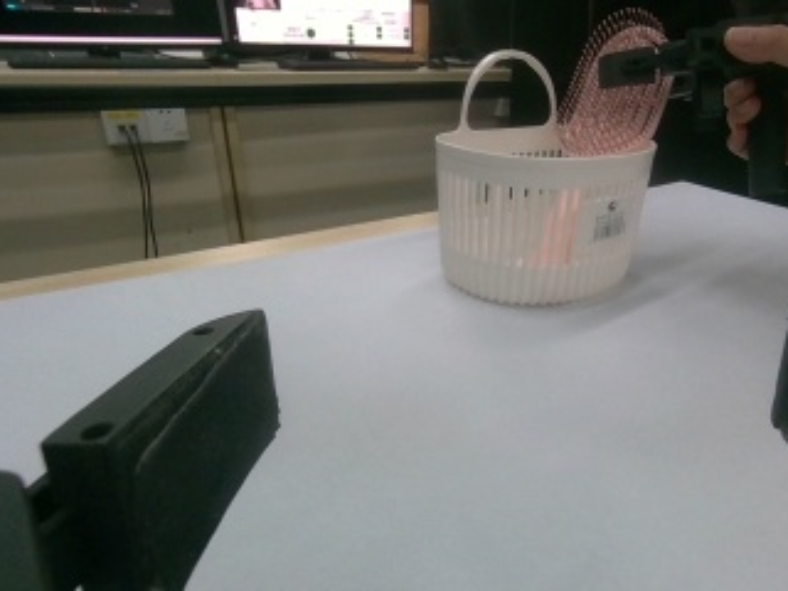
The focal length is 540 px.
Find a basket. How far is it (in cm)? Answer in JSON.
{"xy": [538, 205], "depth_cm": 32.3}
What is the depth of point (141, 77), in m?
1.183
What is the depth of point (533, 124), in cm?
148.6
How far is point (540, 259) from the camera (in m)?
0.340
